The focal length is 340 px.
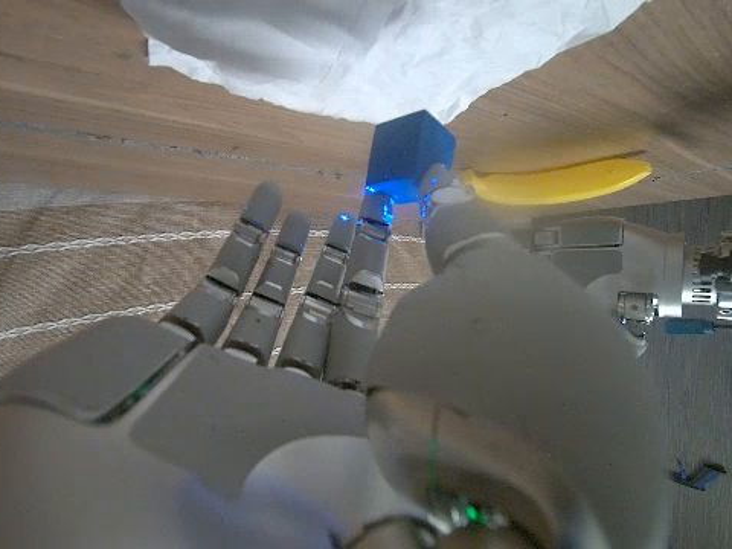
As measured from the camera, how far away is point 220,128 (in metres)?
0.27

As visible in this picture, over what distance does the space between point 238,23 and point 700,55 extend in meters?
0.24

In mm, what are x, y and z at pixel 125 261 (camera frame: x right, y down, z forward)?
(-377, -19, 491)

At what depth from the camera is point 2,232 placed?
16.05 inches

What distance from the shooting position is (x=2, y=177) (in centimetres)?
37.9

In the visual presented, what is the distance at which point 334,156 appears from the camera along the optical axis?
1.135 ft

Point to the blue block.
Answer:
(410, 156)

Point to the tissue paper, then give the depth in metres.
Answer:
(349,55), 0.175 metres

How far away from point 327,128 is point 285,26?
13.0 cm

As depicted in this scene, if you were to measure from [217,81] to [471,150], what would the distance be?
0.24 m

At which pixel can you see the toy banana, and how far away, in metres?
(560,180), 0.412 metres

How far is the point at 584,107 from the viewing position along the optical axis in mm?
265

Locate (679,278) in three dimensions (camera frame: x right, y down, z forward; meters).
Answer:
(0.258, 0.004, 0.321)

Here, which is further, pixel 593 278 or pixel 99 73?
pixel 593 278

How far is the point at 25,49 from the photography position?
0.523ft

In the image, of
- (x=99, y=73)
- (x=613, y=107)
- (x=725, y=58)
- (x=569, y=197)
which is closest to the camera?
(x=99, y=73)

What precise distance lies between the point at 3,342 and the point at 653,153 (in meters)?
0.80

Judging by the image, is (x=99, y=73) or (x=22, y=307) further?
(x=22, y=307)

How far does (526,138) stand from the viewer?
0.32 metres

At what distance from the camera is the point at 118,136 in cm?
27.3
